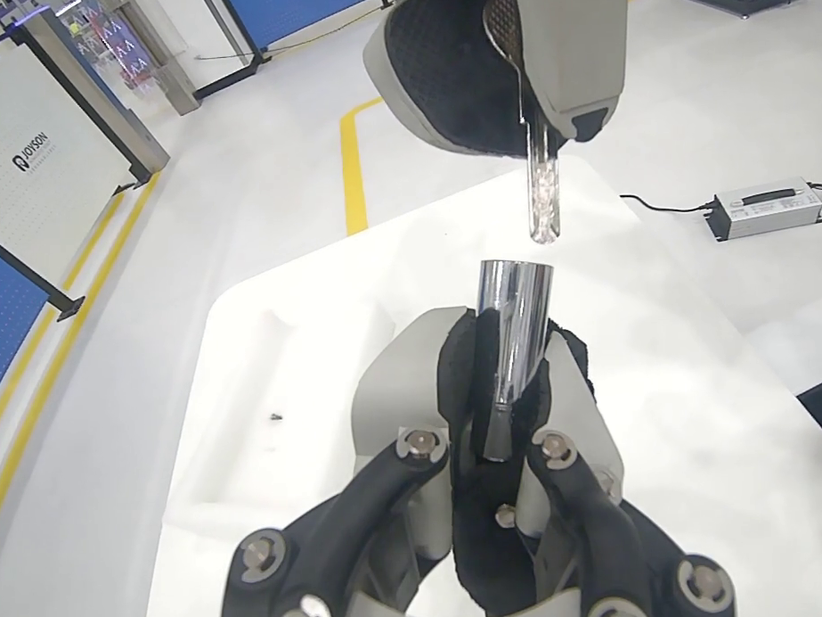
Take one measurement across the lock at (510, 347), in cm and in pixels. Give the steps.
Actual span: about 5.0 cm
Opposite edges: (501, 461), (517, 261)
Apparent span = sqrt((517 - 501)^2 + (461 - 261)^2) = 201 px
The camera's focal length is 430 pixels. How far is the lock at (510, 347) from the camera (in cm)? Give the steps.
Distance from the camera = focal length * actual span / apparent span = 430 * 5.0 / 201 = 10.7 cm
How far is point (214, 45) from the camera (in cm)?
397.4
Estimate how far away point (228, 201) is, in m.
2.47
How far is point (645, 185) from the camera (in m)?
1.50
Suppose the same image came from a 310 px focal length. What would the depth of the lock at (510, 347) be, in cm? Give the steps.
Distance from the camera = focal length * actual span / apparent span = 310 * 5.0 / 201 = 7.7 cm
